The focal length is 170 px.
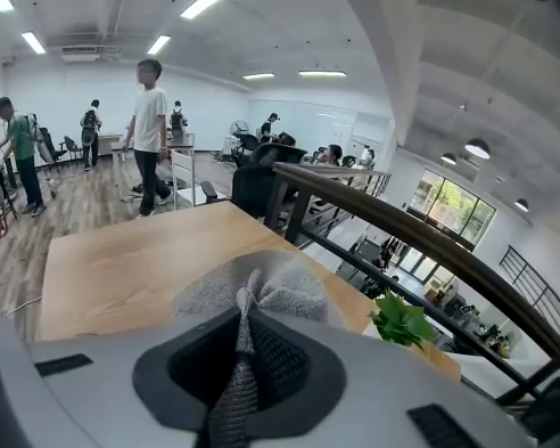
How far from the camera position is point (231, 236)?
0.632 meters

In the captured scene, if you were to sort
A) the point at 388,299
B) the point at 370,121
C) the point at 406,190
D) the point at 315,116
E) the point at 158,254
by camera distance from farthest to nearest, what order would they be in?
the point at 406,190, the point at 315,116, the point at 370,121, the point at 158,254, the point at 388,299

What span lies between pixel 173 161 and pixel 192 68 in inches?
188.86

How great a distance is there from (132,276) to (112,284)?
0.193ft

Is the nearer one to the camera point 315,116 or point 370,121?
point 370,121

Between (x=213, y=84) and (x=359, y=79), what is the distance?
432.3cm

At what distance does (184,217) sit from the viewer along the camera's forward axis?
656 mm

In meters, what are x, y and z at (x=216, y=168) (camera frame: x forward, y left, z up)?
(4.428, 1.700, 1.552)

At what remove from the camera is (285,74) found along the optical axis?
14.820 feet

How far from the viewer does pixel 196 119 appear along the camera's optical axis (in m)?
4.689

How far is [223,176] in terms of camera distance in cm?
398.3

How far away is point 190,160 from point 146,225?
0.877m

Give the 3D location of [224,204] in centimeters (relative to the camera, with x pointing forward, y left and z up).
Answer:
(85.1, 28.0, 10.0)

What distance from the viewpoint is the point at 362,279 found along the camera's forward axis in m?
5.318

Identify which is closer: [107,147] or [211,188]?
[211,188]

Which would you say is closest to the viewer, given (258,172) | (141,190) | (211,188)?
(258,172)

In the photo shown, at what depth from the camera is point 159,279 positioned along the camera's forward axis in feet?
1.233

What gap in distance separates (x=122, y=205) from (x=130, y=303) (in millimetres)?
2388

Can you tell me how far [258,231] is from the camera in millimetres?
715

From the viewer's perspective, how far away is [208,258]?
1.648ft

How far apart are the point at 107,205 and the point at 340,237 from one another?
327.6 cm

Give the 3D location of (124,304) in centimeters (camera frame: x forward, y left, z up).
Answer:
(28.0, 34.9, -19.0)

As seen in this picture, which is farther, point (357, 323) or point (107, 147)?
point (107, 147)
